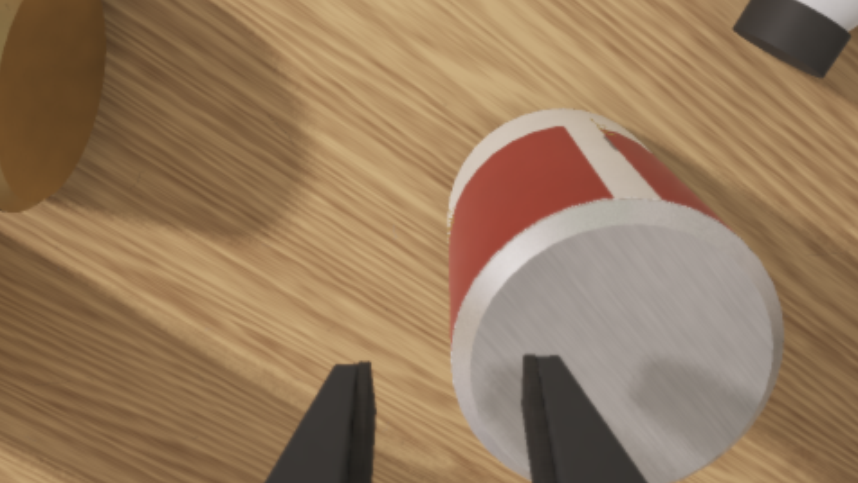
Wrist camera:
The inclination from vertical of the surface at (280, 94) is 90 degrees.
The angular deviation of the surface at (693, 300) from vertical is 90 degrees.
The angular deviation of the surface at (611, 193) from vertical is 2 degrees.
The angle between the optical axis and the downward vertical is 20 degrees.
